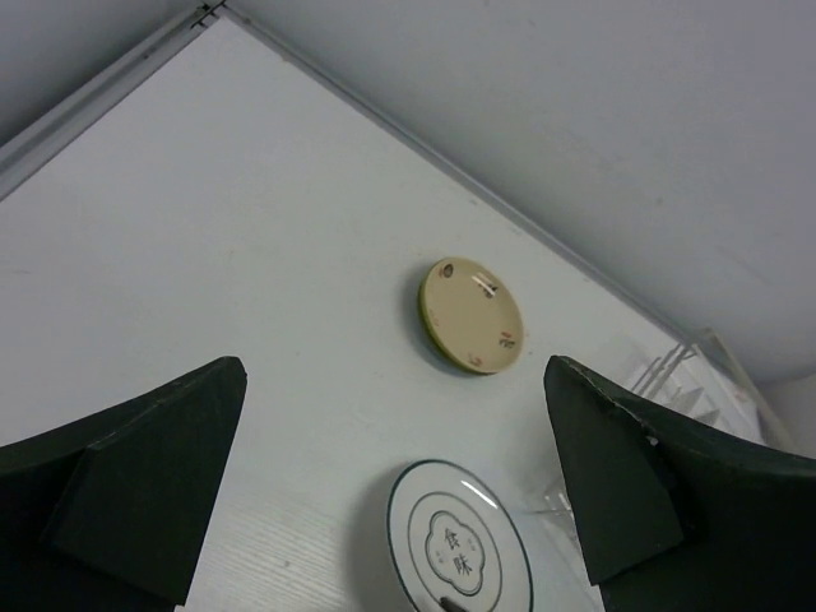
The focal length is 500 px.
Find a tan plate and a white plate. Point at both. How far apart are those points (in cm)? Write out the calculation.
Tan plate: pixel (472, 315), depth ≈ 60.3 cm
White plate: pixel (457, 548), depth ≈ 48.7 cm
Difference across the image ≈ 23.1 cm
Depth difference = 60.3 - 48.7 = 11.6 cm
Straight-line distance = √(difference across the image² + depth difference²) = √(23.1² + 11.6²) = 25.8 cm
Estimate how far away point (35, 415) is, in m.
0.364
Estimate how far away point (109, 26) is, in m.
0.526
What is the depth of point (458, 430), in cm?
54.8
